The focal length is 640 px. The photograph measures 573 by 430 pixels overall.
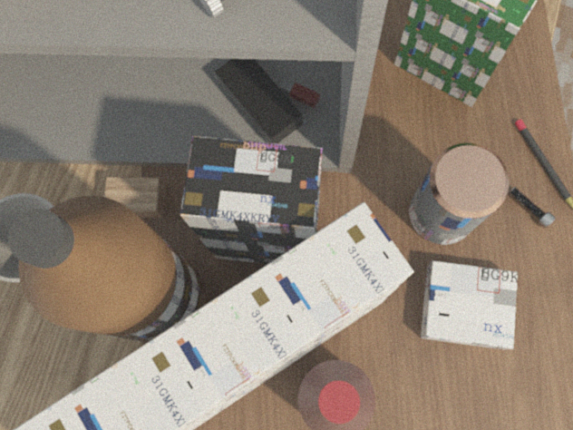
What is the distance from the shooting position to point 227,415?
61.7cm

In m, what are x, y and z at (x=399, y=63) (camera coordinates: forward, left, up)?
(0.690, -0.121, 0.161)

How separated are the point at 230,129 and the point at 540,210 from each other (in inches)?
12.78

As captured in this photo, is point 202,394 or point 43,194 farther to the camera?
point 43,194

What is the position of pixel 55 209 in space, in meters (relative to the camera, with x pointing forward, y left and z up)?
(0.406, 0.145, 0.004)

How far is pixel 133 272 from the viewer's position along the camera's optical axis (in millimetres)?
403

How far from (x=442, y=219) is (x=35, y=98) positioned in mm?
442

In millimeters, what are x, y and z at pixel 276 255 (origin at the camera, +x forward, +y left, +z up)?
(596, 9, -37)

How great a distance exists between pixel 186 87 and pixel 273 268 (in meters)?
0.316

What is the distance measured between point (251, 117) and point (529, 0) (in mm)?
275

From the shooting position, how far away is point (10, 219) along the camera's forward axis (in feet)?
1.994

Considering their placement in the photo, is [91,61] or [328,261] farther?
[91,61]

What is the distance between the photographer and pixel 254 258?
24.83 inches

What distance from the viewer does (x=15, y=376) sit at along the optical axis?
0.633 meters

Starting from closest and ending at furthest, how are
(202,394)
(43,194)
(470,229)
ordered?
(202,394)
(470,229)
(43,194)

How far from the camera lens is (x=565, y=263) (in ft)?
2.101

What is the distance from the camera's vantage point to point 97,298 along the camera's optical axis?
0.391 meters

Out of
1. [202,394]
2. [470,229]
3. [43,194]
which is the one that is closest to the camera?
[202,394]

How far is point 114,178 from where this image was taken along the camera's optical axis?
2.125 ft

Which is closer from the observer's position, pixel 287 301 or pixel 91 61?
pixel 287 301

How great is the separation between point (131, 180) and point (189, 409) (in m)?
0.294

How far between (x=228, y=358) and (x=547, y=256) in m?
0.374

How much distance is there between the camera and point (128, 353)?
24.97 inches
